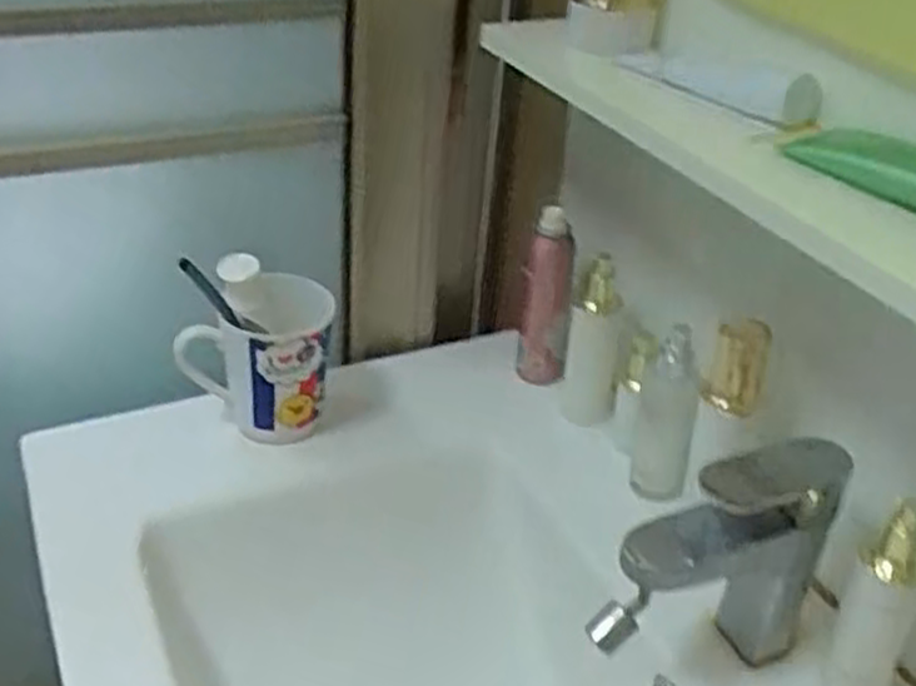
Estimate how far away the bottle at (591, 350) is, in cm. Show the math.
Endpoints: (604, 253), (584, 427)
Actual span ≈ 15.2 cm
Span in the image = √((604 - 584)² + (427 - 253)²) = 175 px
Focal length ≈ 970 px
Depth = focal length × actual span / span in the image = 970 × 15.2 / 175 = 84.3 cm
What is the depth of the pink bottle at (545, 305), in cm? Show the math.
Endpoints: (554, 204), (538, 385)
Actual span ≈ 16.2 cm
Span in the image = √((554 - 538)² + (385 - 204)²) = 182 px
Depth = focal length × actual span / span in the image = 970 × 16.2 / 182 = 86.3 cm
